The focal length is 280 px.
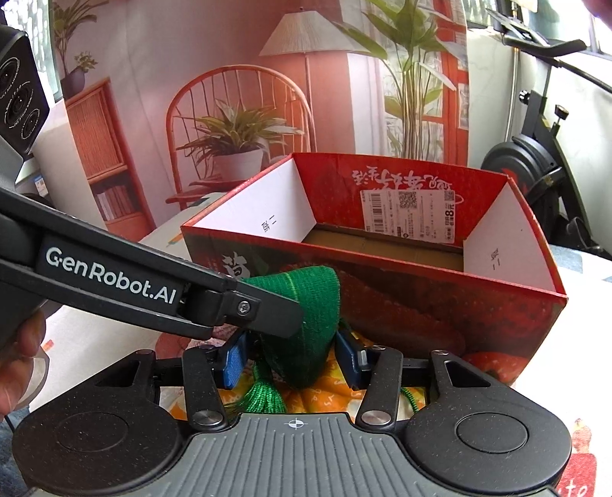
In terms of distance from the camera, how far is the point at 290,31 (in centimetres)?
53.9

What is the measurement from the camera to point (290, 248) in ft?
0.635

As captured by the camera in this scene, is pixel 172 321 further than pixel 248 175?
No

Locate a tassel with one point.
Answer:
(264,395)

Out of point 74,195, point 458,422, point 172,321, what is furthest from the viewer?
point 74,195

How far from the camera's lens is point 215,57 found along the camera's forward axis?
0.572m

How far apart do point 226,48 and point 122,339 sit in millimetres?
700

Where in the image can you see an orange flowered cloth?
[329,390]

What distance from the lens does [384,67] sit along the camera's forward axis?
1.957 feet

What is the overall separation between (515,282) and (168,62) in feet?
2.786

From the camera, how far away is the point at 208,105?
652 millimetres

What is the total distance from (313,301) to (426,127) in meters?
0.791

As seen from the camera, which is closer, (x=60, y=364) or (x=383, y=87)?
(x=60, y=364)

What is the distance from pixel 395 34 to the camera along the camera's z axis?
0.534 metres

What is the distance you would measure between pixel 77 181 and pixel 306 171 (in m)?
1.198

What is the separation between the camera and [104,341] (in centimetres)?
31.4

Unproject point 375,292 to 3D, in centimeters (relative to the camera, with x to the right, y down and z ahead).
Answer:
(5.3, 1.6, 18.0)

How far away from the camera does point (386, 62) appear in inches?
23.14

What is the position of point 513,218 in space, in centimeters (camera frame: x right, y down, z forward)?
(22.4, -5.0, 22.3)
